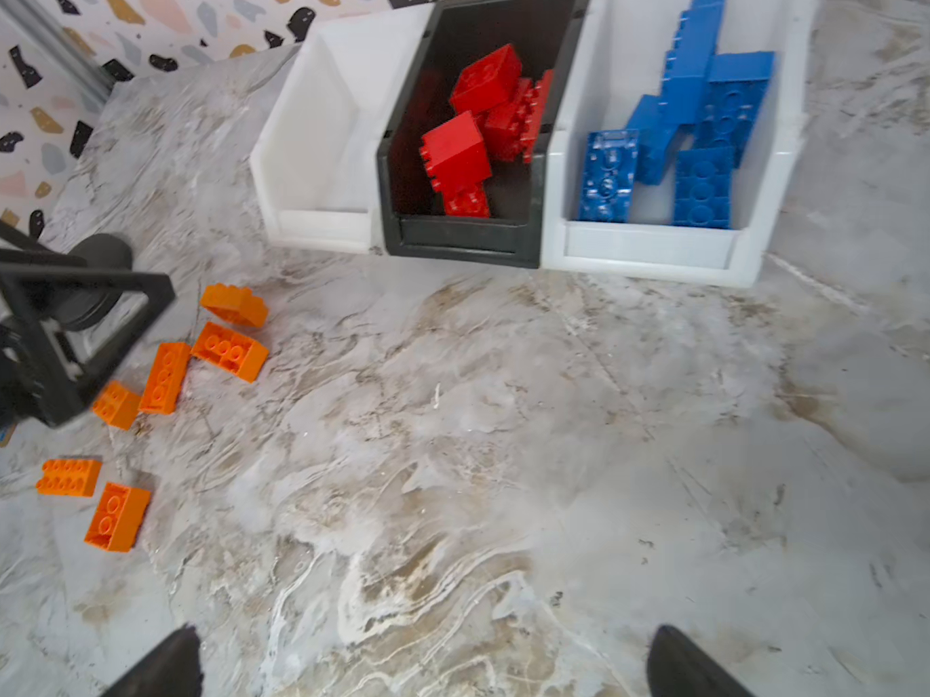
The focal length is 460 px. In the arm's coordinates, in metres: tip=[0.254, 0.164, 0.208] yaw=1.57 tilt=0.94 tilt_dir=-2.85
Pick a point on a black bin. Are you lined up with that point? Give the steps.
Black bin: at (532, 18)
Where the gripper would land if it went straight down: (545, 622)
Offset right in the image ≈ 0.043 m (measured parallel to the ground, though from here the point appears left of the landing spot)
Offset up in the image ≈ 0.372 m
Image right, in the arm's axes = (cos(yaw), sin(yaw)) = (cos(1.57), sin(1.57)) = (0.001, 1.000)
Image up, in the arm's axes = (-sin(yaw), cos(yaw)) = (-1.000, 0.001)
Move = offset right · image right + offset up · image up = 0.043 · (0.001, 1.000) + 0.372 · (-1.000, 0.001) = (-0.372, 0.043) m
New position = tip + move = (0.254, 0.164) + (-0.372, 0.043) = (-0.118, 0.207) m
Length of the move = √((-0.372)² + 0.043²) = 0.374 m
Lined up (within 0.02 m)? 0.374 ≥ 0.02, so no
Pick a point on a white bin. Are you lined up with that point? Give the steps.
White bin: at (631, 24)
Where the gripper would land if it went straight down: (545, 622)
Offset right in the image ≈ 0.106 m
Offset up in the image ≈ 0.350 m
Image right, in the arm's axes = (cos(yaw), sin(yaw)) = (cos(1.57), sin(1.57)) = (0.001, 1.000)
Image up, in the arm's axes = (-sin(yaw), cos(yaw)) = (-1.000, 0.001)
Move = offset right · image right + offset up · image up = 0.106 · (0.001, 1.000) + 0.350 · (-1.000, 0.001) = (-0.350, 0.106) m
New position = tip + move = (0.254, 0.164) + (-0.350, 0.106) = (-0.096, 0.270) m
Length of the move = √((-0.350)² + 0.106²) = 0.366 m
Lined up (within 0.02 m)? 0.366 ≥ 0.02, so no
